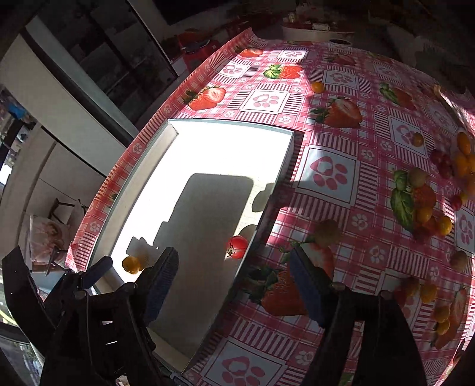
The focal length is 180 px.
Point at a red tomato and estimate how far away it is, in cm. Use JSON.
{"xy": [236, 246], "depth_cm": 17.0}
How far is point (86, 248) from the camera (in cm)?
22.8
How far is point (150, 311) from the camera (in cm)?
6.5
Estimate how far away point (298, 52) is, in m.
0.339
